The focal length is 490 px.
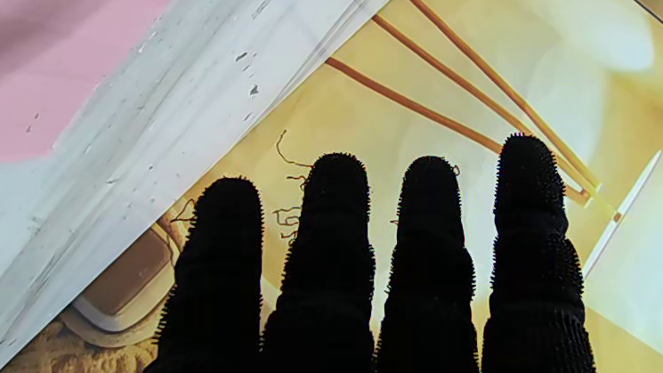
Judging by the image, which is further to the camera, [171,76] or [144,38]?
[171,76]

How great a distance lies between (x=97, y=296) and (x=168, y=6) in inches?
15.18

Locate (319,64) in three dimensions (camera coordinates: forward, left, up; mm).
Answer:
(595, 13, 150)

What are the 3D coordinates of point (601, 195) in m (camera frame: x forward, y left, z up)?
(0.561, -0.331, -0.013)

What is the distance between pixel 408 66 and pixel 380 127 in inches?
3.73

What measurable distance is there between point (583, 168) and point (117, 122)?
51.0 cm

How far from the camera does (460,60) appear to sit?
1.985ft

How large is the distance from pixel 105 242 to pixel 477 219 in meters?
0.371

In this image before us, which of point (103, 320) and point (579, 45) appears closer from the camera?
point (103, 320)

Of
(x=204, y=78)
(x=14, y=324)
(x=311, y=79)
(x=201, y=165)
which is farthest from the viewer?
(x=311, y=79)

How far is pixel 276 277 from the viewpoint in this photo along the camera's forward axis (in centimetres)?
53.7

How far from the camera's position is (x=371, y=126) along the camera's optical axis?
1.911ft

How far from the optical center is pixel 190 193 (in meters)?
0.560

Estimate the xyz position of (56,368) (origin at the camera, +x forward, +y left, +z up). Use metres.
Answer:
(0.524, 0.255, -0.169)

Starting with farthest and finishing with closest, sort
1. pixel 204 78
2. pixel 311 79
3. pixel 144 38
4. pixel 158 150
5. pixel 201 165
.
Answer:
1. pixel 311 79
2. pixel 201 165
3. pixel 158 150
4. pixel 204 78
5. pixel 144 38

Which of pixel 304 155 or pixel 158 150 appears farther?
pixel 304 155

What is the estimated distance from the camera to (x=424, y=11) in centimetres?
62.8

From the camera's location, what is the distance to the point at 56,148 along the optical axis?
27.5cm

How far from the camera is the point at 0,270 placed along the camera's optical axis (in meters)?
0.342

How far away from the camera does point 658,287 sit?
54.0 centimetres

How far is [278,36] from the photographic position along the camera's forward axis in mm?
407

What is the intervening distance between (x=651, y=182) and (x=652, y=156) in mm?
35

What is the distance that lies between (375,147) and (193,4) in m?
0.341
